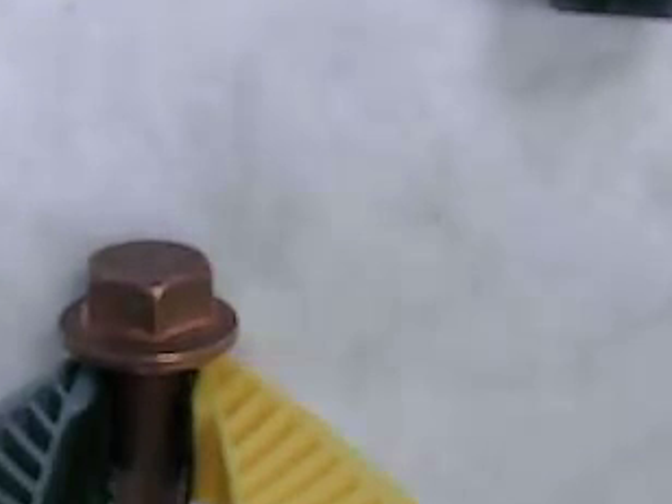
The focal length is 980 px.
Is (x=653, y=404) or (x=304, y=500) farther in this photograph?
(x=653, y=404)

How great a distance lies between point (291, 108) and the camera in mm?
115

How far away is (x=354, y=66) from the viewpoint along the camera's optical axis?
114 millimetres

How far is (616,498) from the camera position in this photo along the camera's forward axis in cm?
13.3

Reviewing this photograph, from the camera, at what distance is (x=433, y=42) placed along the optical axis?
0.375 ft

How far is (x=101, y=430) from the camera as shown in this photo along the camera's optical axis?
113 millimetres

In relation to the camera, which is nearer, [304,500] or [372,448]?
[304,500]

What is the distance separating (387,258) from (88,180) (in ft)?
0.12

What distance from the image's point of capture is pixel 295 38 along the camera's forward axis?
0.11 m

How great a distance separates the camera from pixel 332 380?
12.5 centimetres

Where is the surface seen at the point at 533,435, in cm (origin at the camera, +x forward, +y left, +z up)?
(13.0, -2.4, -2.3)

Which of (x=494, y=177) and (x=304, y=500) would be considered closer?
(x=304, y=500)

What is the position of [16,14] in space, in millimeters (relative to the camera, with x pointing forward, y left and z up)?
(109, 36, 27)

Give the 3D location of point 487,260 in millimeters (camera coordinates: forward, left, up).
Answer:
(122, -18, -1)

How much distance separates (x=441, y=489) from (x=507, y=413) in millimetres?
13

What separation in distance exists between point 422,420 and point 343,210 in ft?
0.10

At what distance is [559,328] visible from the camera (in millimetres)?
126

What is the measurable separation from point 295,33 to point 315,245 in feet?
0.08

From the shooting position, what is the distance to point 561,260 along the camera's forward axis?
12.3 centimetres

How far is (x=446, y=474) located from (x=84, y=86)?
6.7 centimetres

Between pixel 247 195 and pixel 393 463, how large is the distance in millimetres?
40
